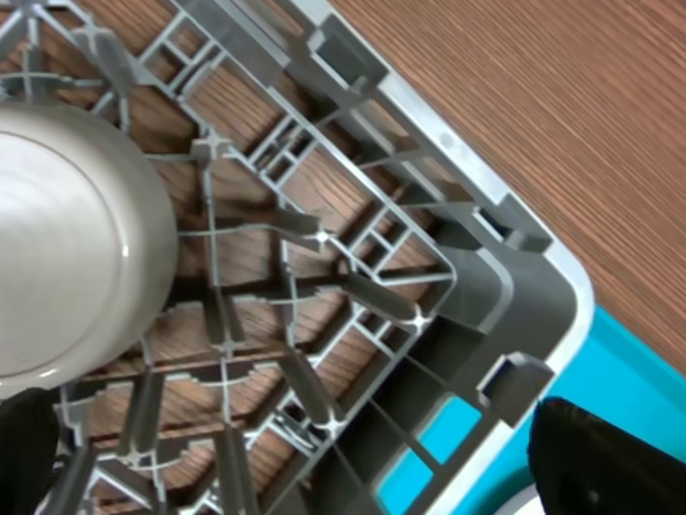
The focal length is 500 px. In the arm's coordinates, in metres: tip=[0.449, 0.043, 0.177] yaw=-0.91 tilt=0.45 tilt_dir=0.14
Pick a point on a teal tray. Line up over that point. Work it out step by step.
Teal tray: at (618, 380)
Spot straight below the gripper: (227, 302)
Gap right in the picture ≈ 0.268 m
Gap up in the picture ≈ -0.074 m
Picture right, in the arm's axes = (cos(yaw), sin(yaw)) = (cos(-0.91), sin(-0.91)) = (0.614, -0.790)
Picture up, in the arm's axes = (-sin(yaw), cos(yaw)) = (0.790, 0.614)
Move = gap right · picture right + gap up · picture up = 0.268 · (0.614, -0.790) + (-0.074) · (0.790, 0.614) = (0.106, -0.257) m
Goal = tip + move = (0.449, 0.043) + (0.106, -0.257) = (0.555, -0.214) m
Distance to move = √(0.106² + (-0.257)²) = 0.278 m
Lined up before moving (within 0.02 m)? 0.278 ≥ 0.02, so no
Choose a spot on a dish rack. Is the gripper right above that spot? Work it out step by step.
Dish rack: at (444, 281)
Spot straight below the gripper: (227, 302)
Gap right in the picture ≈ 0.128 m
Gap up in the picture ≈ 0.000 m
Picture right, in the arm's axes = (cos(yaw), sin(yaw)) = (cos(-0.91), sin(-0.91)) = (0.614, -0.790)
Picture up, in the arm's axes = (-sin(yaw), cos(yaw)) = (0.790, 0.614)
Move = gap right · picture right + gap up · picture up = 0.128 · (0.614, -0.790) + 0.000 · (0.790, 0.614) = (0.079, -0.101) m
Goal = tip + move = (0.449, 0.043) + (0.079, -0.101) = (0.528, -0.058) m
Distance to move = √(0.079² + (-0.101)²) = 0.128 m
Lined up (within 0.02 m)? 0.128 ≥ 0.02, so no
